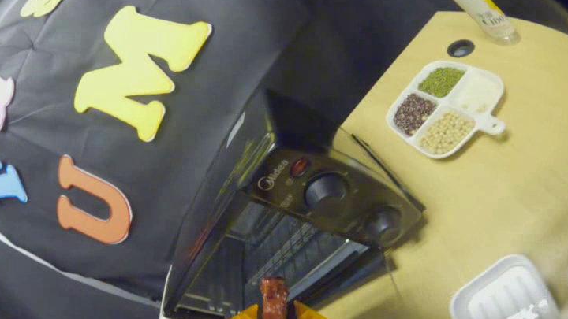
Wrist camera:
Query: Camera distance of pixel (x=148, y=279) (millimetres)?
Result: Approximately 722 mm.
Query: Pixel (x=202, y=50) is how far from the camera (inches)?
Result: The depth is 20.3 in.
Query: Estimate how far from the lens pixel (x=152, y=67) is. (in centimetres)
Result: Somewhere near 51.7 cm.
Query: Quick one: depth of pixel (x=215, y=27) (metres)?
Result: Its depth is about 0.492 m.
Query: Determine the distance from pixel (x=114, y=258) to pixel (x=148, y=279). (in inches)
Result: About 6.1 in apart.
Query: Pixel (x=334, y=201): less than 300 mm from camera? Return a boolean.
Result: true
